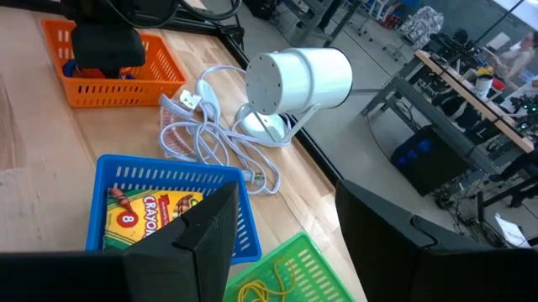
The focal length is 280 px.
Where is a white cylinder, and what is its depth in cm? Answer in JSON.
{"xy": [299, 78], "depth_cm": 38.8}
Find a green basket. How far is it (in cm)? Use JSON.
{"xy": [318, 283], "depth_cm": 31.8}
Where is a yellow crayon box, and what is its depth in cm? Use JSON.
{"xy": [140, 209], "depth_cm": 26.5}
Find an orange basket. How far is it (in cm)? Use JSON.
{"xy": [85, 97], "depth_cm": 33.0}
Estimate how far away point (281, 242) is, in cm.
37.1
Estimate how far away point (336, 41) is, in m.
4.19
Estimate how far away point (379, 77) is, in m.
4.11
